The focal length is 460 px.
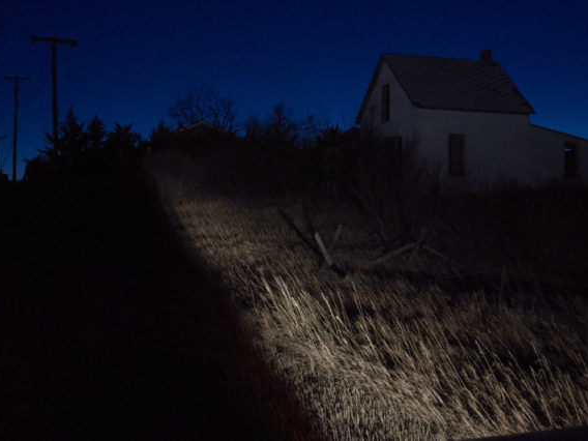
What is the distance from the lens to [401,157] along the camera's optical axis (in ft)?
33.9

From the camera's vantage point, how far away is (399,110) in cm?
1992

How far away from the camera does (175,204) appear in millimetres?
14781

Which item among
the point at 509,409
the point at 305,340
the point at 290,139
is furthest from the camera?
the point at 290,139

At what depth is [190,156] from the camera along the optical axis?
20460 millimetres

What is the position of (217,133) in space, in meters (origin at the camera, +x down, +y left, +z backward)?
(-4.56, 3.97, -24.03)

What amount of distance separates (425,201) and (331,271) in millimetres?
3226

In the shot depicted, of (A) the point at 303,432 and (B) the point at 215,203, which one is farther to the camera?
(B) the point at 215,203

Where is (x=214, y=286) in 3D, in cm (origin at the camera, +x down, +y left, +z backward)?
(92, 111, -647)

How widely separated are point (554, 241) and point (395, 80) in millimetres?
13184

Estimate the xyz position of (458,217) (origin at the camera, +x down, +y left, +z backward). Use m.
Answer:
(-0.05, -3.41, -9.49)

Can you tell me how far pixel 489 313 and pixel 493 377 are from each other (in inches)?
71.4

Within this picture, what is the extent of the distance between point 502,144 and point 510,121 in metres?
1.12

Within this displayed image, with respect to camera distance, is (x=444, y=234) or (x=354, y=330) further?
(x=444, y=234)

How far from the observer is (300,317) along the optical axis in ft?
16.0

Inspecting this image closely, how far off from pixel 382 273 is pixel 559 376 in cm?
389

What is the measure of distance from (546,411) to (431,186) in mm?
7191

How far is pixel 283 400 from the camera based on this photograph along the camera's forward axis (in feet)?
11.6

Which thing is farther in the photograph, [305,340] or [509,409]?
[305,340]

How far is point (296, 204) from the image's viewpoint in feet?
47.3

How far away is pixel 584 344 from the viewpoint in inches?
173

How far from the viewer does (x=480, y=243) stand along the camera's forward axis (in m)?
9.08

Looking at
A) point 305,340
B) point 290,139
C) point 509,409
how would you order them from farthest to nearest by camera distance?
1. point 290,139
2. point 305,340
3. point 509,409
